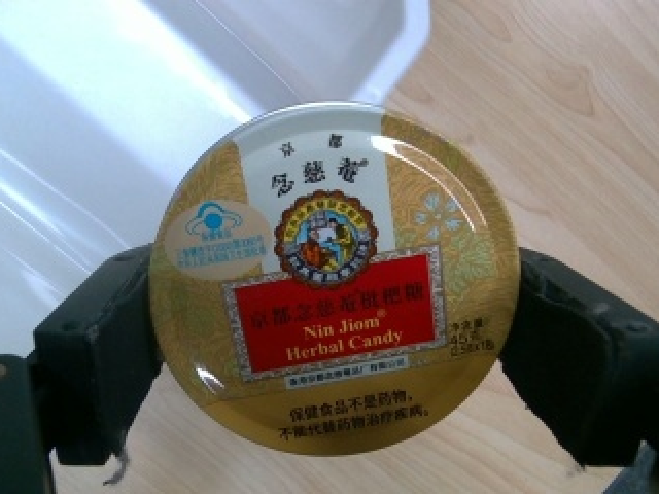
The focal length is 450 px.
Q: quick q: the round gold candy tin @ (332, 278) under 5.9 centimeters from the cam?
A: Nope
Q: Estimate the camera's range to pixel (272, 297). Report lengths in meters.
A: It's about 0.078 meters away.
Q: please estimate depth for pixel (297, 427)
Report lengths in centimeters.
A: 8.4 centimeters or so.
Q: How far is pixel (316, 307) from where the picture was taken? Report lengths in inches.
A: 3.1 inches, roughly.
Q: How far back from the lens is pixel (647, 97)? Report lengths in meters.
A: 0.281 meters.
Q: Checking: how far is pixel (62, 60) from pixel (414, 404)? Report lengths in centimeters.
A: Close to 24.0 centimeters.
